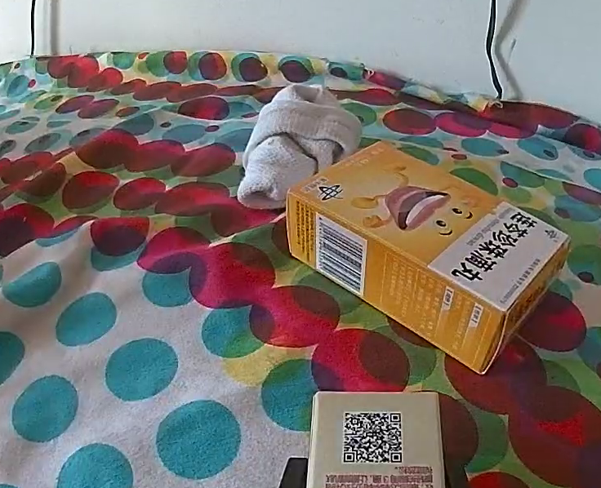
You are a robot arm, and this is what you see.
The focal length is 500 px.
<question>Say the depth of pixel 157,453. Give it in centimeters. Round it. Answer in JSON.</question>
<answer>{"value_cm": 13}</answer>
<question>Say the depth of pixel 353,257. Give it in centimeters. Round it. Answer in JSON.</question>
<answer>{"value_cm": 16}</answer>
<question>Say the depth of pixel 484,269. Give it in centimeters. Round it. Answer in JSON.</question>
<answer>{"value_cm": 14}</answer>
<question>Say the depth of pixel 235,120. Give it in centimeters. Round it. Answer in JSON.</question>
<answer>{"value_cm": 29}</answer>
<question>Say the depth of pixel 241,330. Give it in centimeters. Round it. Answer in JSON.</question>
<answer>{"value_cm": 16}</answer>
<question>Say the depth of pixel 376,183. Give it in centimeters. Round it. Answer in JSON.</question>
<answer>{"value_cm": 17}</answer>
